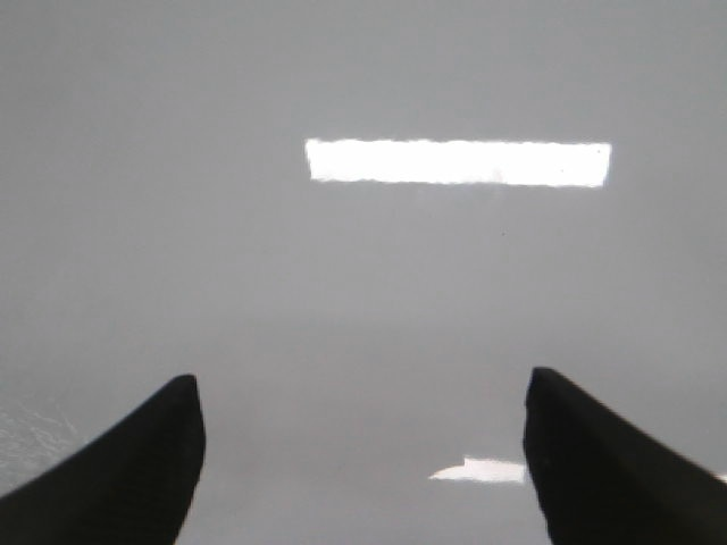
**I need to know if pixel (515, 474) is closer than 490 millimeters to the camera.**
Yes.

**What's the camera's distance to pixel (202, 433)?**
113 millimeters.

**From the camera's point of view, which is nearer: pixel (578, 508) or pixel (649, 173)?**
Pixel (578, 508).

**Tell me the distance between pixel (268, 45) and pixel (270, 309).**
180 millimeters.

**Quick one: depth of pixel (270, 309)?**
350 millimeters.

**I'd like the distance from the camera to pixel (268, 45).**
381 millimeters.

**For this image, determine the depth of pixel (616, 19).**
366 millimeters.

